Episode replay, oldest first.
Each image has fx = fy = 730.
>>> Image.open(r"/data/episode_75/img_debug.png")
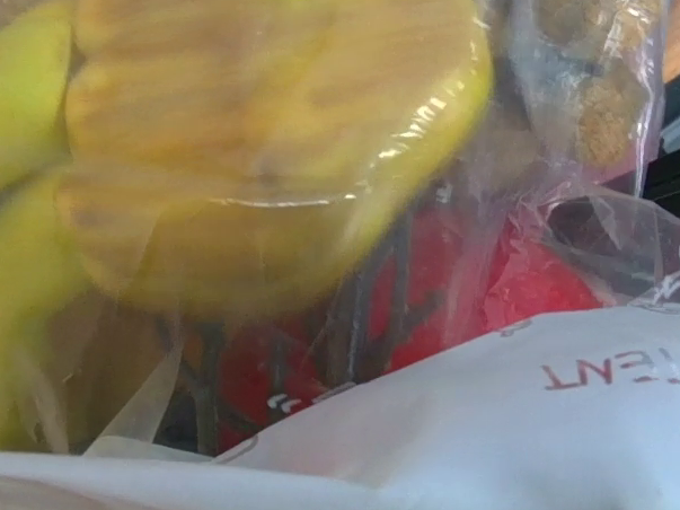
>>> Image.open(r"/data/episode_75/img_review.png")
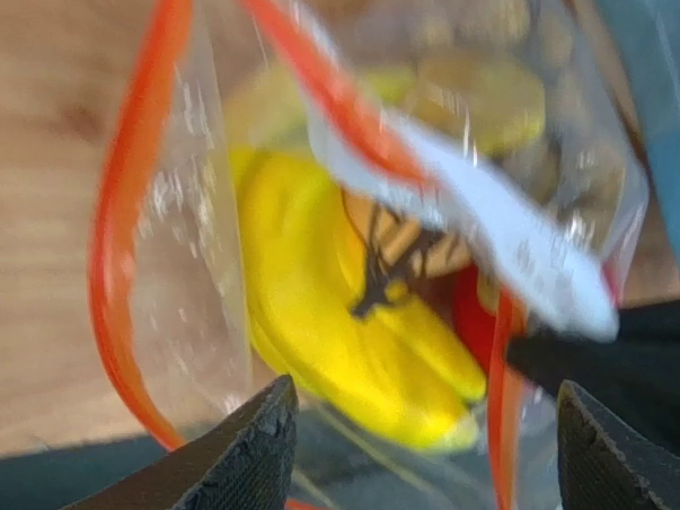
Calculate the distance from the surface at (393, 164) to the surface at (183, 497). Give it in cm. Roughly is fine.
10 centimetres.

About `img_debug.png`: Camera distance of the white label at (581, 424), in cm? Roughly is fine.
7 centimetres.

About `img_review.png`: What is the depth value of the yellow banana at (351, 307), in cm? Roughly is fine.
27 centimetres.

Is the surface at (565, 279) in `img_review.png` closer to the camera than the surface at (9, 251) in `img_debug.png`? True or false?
False.

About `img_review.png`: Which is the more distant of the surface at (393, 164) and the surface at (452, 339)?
The surface at (452, 339).

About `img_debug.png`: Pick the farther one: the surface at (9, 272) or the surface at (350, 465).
The surface at (9, 272).

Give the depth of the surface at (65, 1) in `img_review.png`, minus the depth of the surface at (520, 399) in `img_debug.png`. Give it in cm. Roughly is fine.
18 centimetres.

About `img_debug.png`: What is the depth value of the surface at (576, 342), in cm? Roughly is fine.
8 centimetres.

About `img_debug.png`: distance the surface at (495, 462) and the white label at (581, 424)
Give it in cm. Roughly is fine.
1 centimetre.

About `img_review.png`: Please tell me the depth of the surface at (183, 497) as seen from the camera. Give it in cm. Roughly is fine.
9 centimetres.

